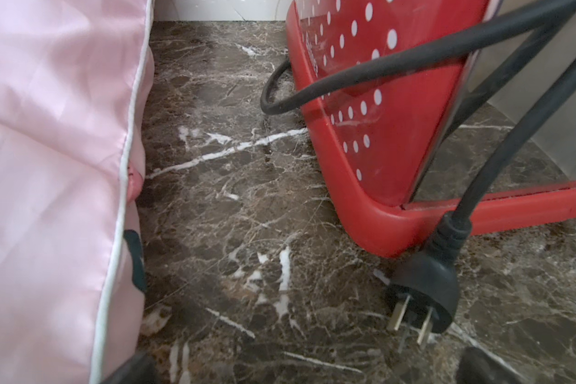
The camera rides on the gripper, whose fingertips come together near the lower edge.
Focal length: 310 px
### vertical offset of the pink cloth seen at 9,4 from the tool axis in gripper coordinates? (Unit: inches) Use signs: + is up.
3.8

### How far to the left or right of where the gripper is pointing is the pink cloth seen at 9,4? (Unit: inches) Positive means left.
5.2

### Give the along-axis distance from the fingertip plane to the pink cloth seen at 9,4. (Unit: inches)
3.7

